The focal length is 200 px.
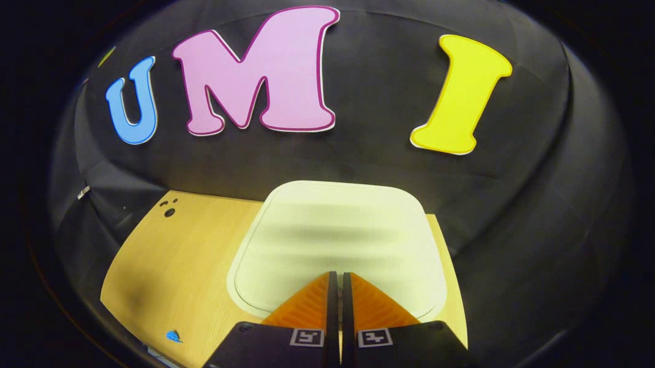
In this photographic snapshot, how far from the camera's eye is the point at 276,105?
0.330 meters

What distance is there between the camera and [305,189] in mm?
270

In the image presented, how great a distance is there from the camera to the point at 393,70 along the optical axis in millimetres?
259

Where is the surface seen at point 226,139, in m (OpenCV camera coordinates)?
(-0.235, -0.119, 0.404)

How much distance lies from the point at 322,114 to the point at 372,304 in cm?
33.5

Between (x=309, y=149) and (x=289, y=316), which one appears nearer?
(x=289, y=316)

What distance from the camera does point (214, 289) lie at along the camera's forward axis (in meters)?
0.356

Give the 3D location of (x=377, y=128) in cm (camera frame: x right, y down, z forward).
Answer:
(9.3, -12.0, 34.9)

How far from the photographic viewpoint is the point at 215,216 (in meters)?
0.572

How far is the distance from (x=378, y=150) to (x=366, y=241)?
0.252 m

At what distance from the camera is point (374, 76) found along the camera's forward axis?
274 millimetres

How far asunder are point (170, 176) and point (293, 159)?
495mm

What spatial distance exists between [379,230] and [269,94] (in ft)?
1.027

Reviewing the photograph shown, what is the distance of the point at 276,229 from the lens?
20.6 centimetres

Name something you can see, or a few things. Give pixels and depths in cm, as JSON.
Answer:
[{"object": "wooden desk", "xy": [192, 262], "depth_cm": 41.3}]

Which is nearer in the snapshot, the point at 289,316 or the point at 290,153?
the point at 289,316

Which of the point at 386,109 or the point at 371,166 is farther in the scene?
the point at 371,166

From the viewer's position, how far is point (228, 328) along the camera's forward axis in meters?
0.271
